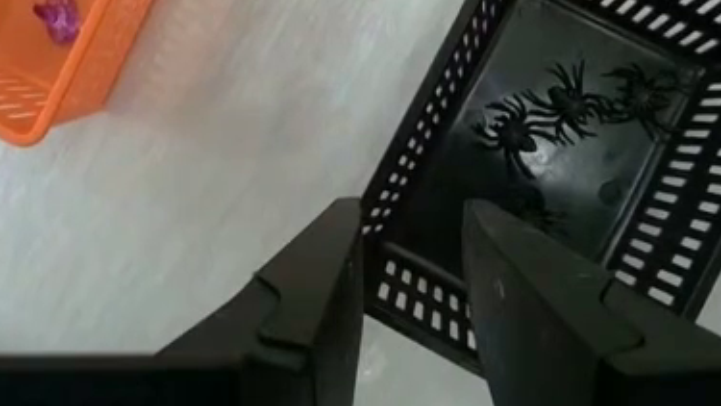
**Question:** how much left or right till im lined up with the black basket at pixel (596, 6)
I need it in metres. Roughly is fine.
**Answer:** 0.09 metres to the right

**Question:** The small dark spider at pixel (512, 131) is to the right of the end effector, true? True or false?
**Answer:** true

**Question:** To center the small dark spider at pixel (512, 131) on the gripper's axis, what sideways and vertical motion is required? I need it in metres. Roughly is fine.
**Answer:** 0.05 metres to the right, then 0.04 metres down

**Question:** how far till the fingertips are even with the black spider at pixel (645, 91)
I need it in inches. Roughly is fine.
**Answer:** 6 inches

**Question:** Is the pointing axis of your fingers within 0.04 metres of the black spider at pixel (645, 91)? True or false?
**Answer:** false

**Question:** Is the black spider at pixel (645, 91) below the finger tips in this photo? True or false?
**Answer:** false

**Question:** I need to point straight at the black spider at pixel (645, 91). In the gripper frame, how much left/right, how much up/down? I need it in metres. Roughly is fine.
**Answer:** 0.11 metres to the right, then 0.02 metres down

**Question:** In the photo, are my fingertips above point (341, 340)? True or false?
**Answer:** true

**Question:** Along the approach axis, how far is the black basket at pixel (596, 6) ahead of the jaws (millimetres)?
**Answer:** 155 millimetres

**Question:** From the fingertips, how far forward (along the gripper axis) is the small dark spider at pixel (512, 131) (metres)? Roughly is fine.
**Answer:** 0.14 metres

